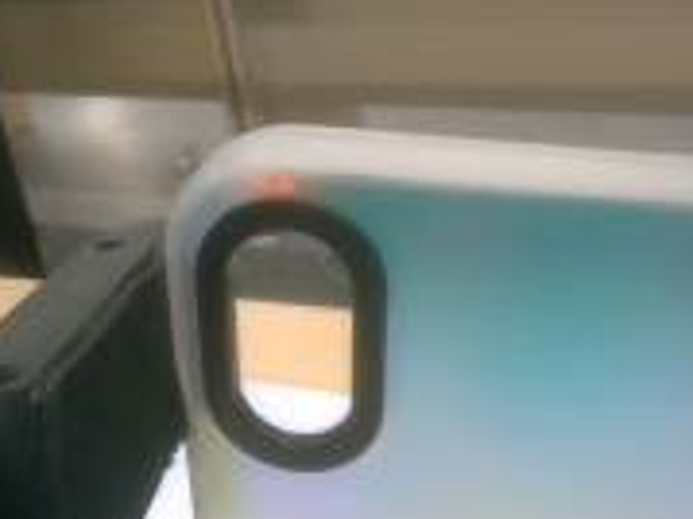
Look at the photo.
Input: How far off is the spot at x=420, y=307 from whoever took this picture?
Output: Roughly 0.079m.
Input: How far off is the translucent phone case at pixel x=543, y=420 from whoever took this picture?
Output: Roughly 0.082m.
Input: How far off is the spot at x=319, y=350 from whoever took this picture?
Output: Roughly 0.487m.
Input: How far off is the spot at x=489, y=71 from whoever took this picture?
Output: Roughly 1.571m.
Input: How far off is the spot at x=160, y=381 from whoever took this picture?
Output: Roughly 0.091m.
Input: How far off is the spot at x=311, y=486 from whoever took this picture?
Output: Roughly 0.090m.
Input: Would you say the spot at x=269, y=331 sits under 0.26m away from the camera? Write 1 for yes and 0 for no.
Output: 0
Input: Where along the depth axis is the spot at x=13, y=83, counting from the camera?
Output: 2.017m, roughly.
